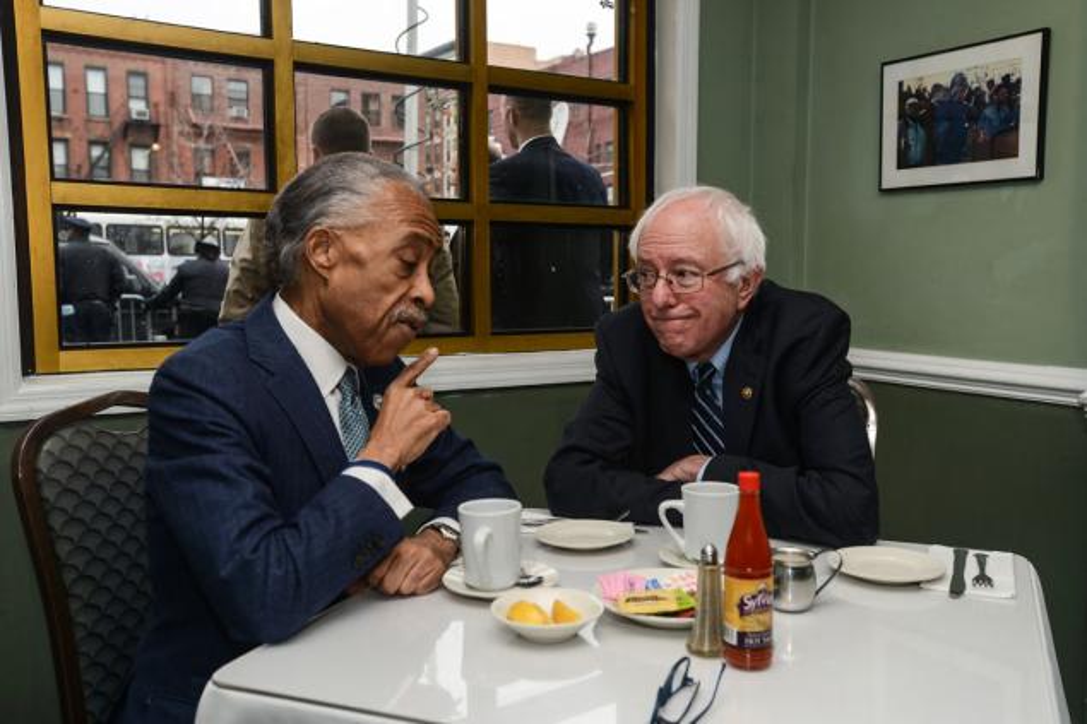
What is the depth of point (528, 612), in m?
1.04
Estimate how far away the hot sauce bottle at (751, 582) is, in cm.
96.6
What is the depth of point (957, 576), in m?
1.25
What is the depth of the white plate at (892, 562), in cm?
128.3
